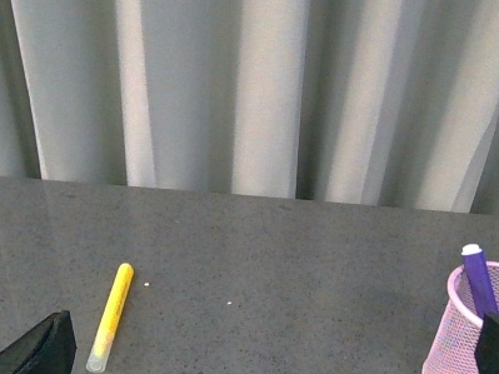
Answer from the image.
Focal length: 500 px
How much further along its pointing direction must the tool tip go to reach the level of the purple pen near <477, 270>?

22.8 centimetres

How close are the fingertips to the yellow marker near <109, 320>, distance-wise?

36.4 centimetres

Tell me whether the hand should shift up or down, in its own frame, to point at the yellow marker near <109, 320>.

down

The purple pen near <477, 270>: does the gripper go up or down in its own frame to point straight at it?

down

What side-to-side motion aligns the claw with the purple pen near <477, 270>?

18.0 centimetres to the right

